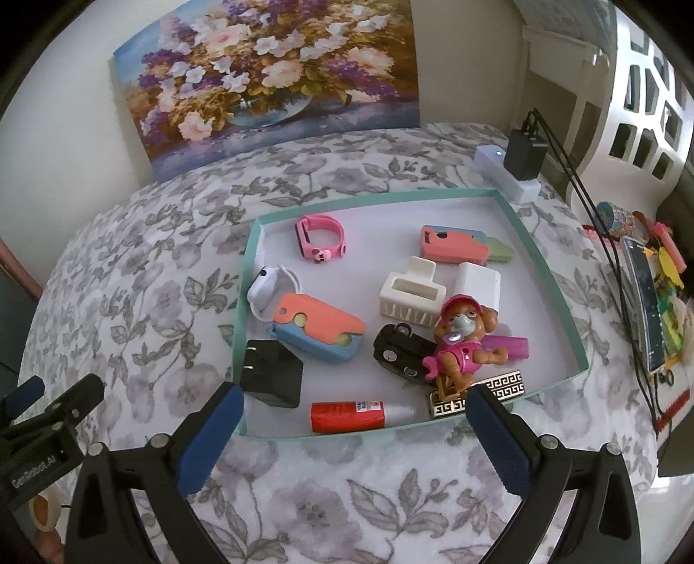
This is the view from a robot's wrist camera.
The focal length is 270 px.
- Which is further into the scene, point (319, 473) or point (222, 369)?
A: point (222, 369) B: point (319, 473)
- A
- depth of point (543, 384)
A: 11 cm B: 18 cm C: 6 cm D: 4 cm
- B
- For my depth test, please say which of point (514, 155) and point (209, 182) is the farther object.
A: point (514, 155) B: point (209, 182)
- B
